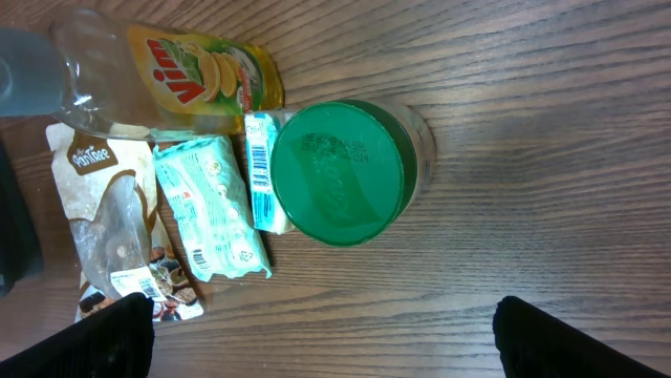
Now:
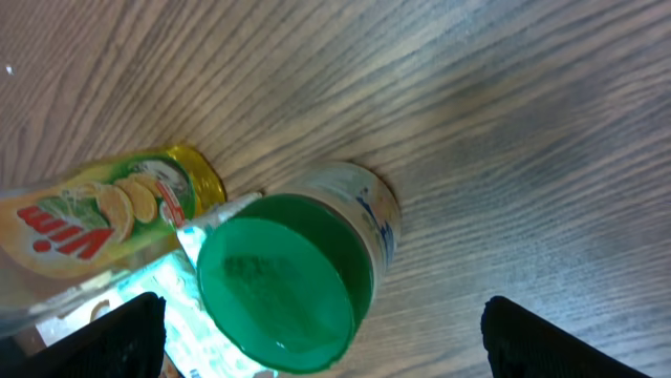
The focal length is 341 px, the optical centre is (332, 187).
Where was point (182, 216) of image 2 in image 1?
[250, 106]
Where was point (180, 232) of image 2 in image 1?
[249, 116]
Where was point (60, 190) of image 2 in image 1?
[175, 39]
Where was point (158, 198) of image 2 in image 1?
[238, 82]
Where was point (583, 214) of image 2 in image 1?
[582, 207]
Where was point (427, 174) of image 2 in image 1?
[468, 138]
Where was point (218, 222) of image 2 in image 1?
[285, 117]
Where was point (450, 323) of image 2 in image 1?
[438, 270]
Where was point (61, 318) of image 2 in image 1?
[81, 174]
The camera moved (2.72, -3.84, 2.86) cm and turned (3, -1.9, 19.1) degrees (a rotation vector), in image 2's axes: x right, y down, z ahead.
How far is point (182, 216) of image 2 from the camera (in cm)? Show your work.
Same point in image 1: (250, 106)
Lens distortion: small
Corrected for the turn = (250, 106) rotated by (-3, 1.9, -19.1) degrees = (244, 154)
Parallax in x = 244 - 182 = 62 px
Pixels from centre = 244 - 332 = -88 px
Depth = (focal length * move right - pixels from centre * move ahead) / parallax = (341 * 2.72 - (-88) * 2.86) / 62 = (927.52 - (-251.68)) / 62 = 1179.2 / 62 = 19.0 cm
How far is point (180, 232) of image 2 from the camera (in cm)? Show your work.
Same point in image 1: (249, 116)
Lens distortion: small
Corrected for the turn = (249, 116) rotated by (-3, 1.9, -19.1) degrees = (246, 163)
Parallax in y = 163 - 232 = -69 px
Pixels from centre = 163 - 187 = -24 px
Depth = (focal length * move down - pixels from centre * move ahead) / parallax = (341 * (-3.84) - (-24) * 2.86) / (-69) = (-1309.44 - (-68.64)) / (-69) = -1240.8 / (-69) = 18.0 cm
